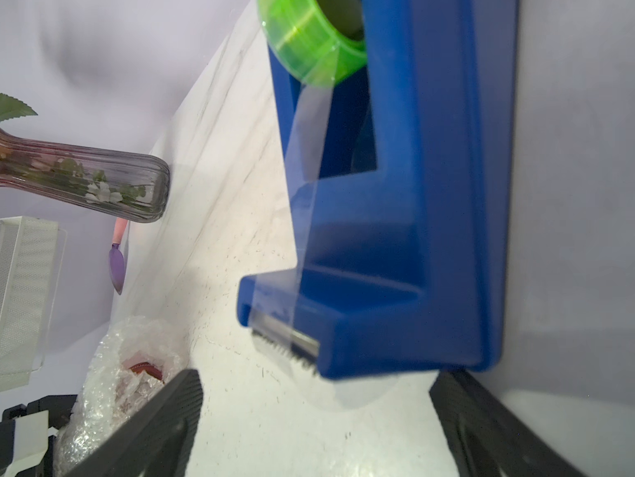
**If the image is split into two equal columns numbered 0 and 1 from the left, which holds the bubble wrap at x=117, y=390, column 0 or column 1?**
Column 0.

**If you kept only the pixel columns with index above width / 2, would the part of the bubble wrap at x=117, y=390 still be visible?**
No.

